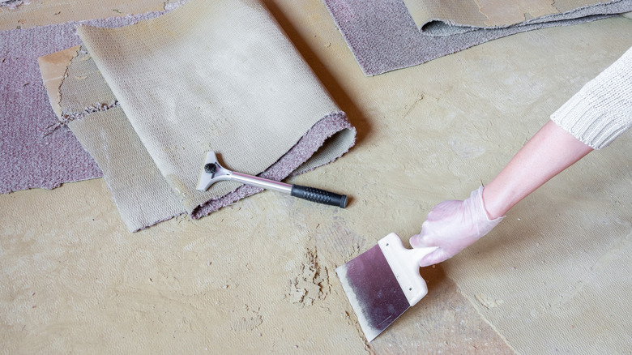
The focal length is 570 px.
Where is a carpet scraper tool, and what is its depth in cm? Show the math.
Pixel: (294, 190)
Edges: (202, 169), (346, 202)
Span in pixels = √((346 − 202)² + (202 − 169)²) = 148 px
Physical span ≈ 29.4 cm
Depth = focal length × physical span ÷ span in pixels = 570 × 29.4 ÷ 148 = 113.2 cm
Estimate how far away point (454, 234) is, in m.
0.95
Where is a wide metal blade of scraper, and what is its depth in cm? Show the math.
Pixel: (383, 283)
Edges: (360, 325), (403, 247)
Span in pixels = √((403 − 360)² + (325 − 247)²) = 89 px
Physical span ≈ 16.2 cm
Depth = focal length × physical span ÷ span in pixels = 570 × 16.2 ÷ 89 = 103.8 cm
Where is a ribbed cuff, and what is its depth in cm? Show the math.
Pixel: (588, 121)
Edges: (557, 109), (618, 135)
Span in pixels = √((618 − 557)² + (135 − 109)²) = 66 px
Physical span ≈ 9.3 cm
Depth = focal length × physical span ÷ span in pixels = 570 × 9.3 ÷ 66 = 80.3 cm
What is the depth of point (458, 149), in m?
1.26
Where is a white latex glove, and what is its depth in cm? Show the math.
Pixel: (454, 228)
Edges: (419, 262), (484, 206)
Span in pixels = √((484 − 419)² + (262 − 206)²) = 86 px
Physical span ≈ 14.4 cm
Depth = focal length × physical span ÷ span in pixels = 570 × 14.4 ÷ 86 = 95.4 cm
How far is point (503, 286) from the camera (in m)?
1.09
